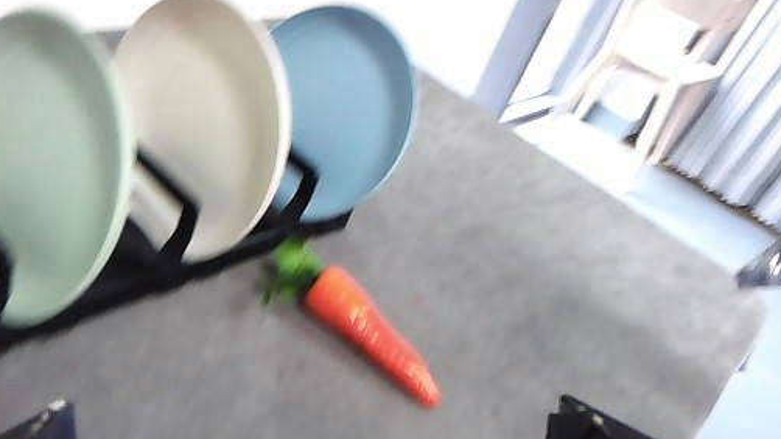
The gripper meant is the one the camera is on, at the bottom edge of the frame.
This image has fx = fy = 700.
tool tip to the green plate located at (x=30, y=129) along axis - 39 cm
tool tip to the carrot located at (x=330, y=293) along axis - 40 cm
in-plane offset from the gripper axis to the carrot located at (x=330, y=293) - 1 cm to the right, 13 cm down
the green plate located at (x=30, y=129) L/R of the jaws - Left
